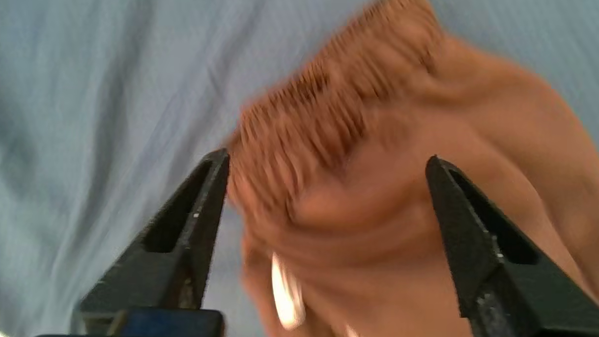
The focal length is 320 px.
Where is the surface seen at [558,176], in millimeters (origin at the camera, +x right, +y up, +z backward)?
(163, -5, -193)

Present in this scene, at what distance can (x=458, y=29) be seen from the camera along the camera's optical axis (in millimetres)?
226

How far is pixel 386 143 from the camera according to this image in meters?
0.218

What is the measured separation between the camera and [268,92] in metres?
0.259

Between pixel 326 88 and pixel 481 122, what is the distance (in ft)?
0.352

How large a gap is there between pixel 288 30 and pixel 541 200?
0.221 m

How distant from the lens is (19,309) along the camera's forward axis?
281 mm

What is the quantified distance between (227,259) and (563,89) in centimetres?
27.4

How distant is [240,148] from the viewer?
0.234 metres

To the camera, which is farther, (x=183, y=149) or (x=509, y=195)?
(x=183, y=149)

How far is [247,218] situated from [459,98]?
0.572ft

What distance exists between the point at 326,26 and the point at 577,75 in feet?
0.595

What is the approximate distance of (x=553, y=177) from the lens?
19.4 cm

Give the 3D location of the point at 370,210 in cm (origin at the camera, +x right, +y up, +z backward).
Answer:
(4.8, -2.9, -21.5)

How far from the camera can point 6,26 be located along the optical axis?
291 mm

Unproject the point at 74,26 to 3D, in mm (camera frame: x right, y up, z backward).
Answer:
(-206, 130, -285)

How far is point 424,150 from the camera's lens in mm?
207

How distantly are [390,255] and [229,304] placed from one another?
0.130 metres

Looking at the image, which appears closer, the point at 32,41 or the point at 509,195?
the point at 509,195

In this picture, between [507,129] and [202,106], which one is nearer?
[507,129]

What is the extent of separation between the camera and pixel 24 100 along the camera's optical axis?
0.281 m
